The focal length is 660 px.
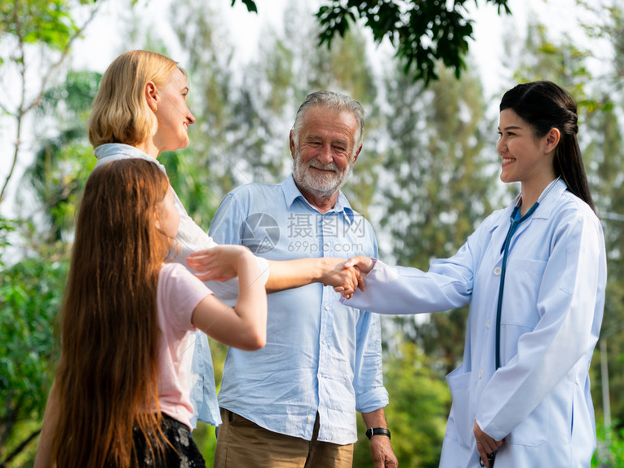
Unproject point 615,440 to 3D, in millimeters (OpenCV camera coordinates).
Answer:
(3186, 2172, 7019)

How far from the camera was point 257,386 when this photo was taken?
2.20m

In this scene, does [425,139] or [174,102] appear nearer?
[174,102]

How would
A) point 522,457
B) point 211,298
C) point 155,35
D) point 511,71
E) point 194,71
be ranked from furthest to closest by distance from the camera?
1. point 511,71
2. point 155,35
3. point 194,71
4. point 522,457
5. point 211,298

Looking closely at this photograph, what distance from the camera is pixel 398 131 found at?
3.06 meters

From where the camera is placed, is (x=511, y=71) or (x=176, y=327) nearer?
(x=176, y=327)

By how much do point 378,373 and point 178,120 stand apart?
47.5 inches

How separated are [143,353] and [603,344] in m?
21.3

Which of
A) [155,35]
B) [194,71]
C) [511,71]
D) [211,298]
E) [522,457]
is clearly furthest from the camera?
[511,71]

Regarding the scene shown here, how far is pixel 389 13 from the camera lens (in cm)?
347

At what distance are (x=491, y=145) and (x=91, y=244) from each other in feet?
5.23

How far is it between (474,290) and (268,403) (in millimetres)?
767

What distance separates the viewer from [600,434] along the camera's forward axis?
717 centimetres

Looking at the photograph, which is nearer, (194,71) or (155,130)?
(155,130)

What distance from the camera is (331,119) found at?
242cm

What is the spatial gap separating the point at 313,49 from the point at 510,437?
3.25 meters

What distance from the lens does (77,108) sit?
10005 millimetres

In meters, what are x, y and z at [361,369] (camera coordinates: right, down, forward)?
(0.19, 0.51, 2.49)

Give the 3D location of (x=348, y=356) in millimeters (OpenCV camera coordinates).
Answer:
(131, 438, 2373)

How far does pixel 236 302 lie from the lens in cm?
161

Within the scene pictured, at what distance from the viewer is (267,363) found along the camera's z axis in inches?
87.7

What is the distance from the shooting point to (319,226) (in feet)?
7.95

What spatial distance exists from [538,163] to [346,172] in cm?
70
